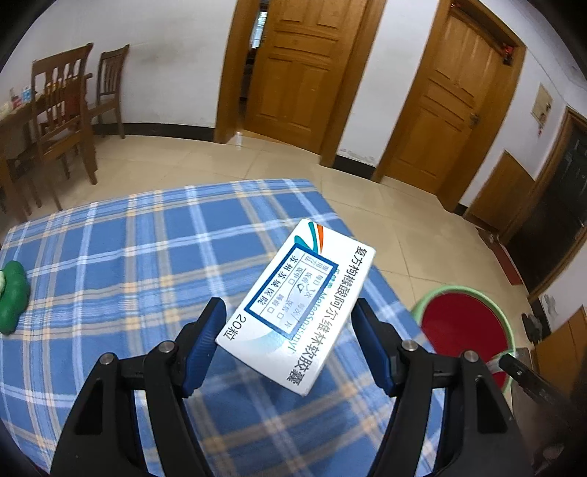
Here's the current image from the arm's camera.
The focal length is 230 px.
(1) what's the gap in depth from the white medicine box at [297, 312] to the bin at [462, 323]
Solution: 22.7 centimetres
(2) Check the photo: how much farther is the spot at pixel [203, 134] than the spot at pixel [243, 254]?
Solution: 138.4 centimetres
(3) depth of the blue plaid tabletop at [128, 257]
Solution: 19.3 centimetres
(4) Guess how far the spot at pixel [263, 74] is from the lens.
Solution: 154.4 centimetres
